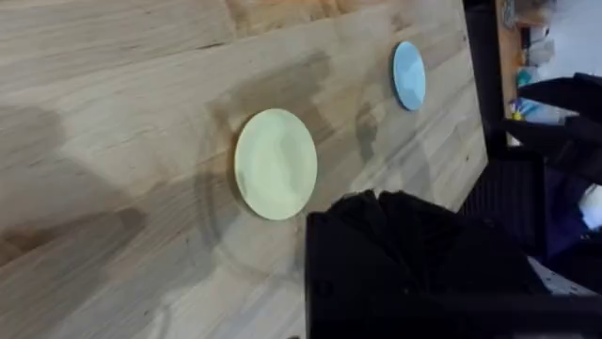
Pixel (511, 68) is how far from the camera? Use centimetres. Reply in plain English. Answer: Measured from the camera, pixel (511, 68) is 181 cm away.
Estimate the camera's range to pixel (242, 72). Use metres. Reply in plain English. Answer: Relative to the camera, pixel (242, 72) sits at a depth of 0.33 m.
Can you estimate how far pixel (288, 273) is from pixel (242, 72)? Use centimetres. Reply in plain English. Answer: Going straight from pixel (242, 72) to pixel (288, 273) covers 21 cm.
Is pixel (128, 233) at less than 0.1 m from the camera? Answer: No
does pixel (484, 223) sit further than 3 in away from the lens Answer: Yes
